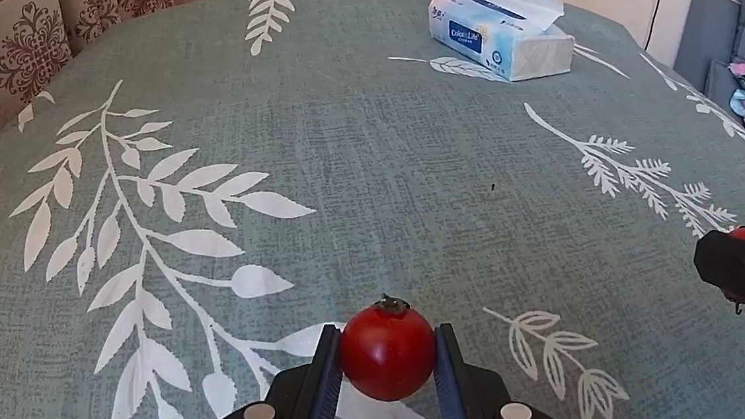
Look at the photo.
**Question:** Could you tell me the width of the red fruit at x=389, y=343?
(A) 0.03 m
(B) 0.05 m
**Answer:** (A)

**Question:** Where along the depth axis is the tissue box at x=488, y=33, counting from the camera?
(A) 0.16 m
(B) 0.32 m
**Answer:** (B)

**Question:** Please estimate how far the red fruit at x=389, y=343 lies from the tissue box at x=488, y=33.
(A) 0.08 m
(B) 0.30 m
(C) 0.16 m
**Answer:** (B)

